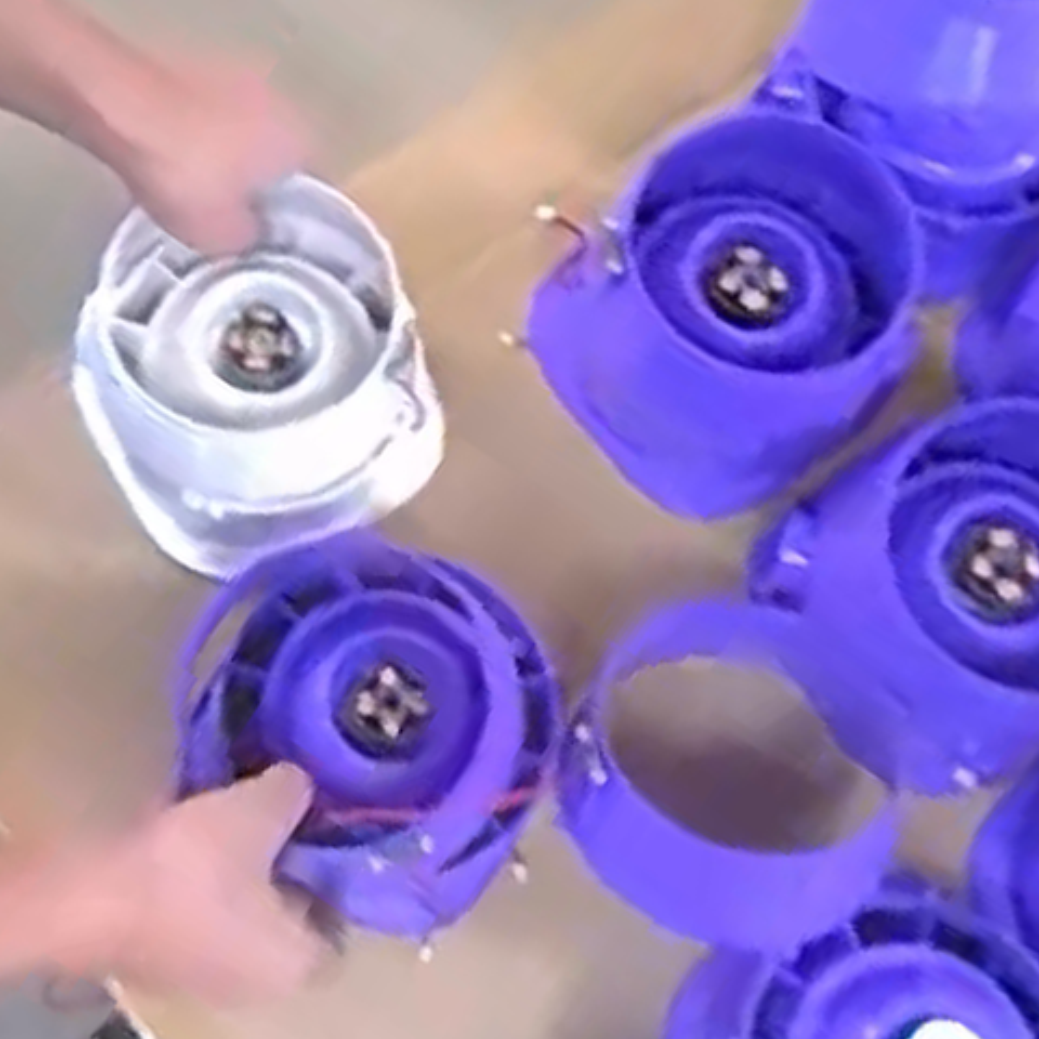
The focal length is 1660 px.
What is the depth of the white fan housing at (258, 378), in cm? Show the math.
Edges: (131, 211), (256, 562)
Actual size ~ 14.8 cm
Size in the image = sqrt((256 - 131)**2 + (562 - 211)**2) = 373 px
Distance = focal length * actual size / size in the image = 1660 * 14.8 / 373 = 65.9 cm
